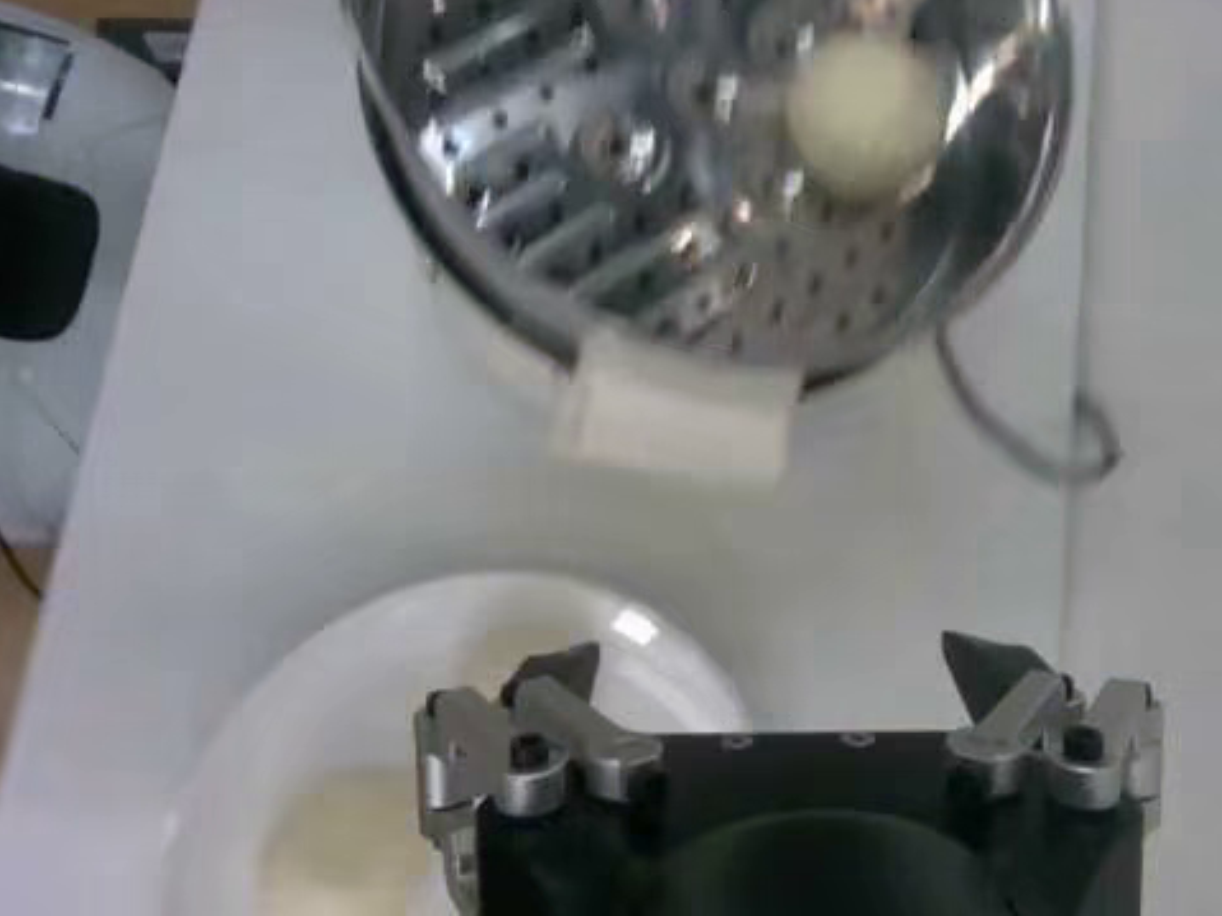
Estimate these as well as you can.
how wide the baozi is? [m]
Answer:
around 0.069 m
From where the camera stands, is the steamer or the plate closer?
Answer:
the steamer
